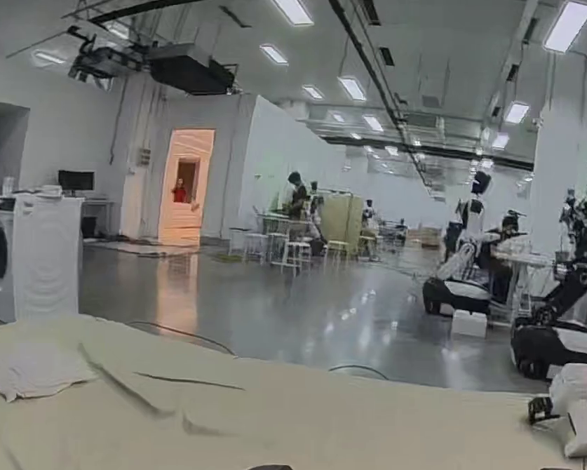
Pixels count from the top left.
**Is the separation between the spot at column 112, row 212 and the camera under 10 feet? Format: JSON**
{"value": false}

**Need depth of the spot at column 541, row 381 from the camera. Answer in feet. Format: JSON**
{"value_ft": 6.8}

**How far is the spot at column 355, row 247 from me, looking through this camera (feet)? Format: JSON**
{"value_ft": 22.2}

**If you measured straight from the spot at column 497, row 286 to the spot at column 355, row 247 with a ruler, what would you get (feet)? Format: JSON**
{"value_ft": 9.7}

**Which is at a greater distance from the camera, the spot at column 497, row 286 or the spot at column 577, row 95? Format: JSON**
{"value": "spot at column 577, row 95"}

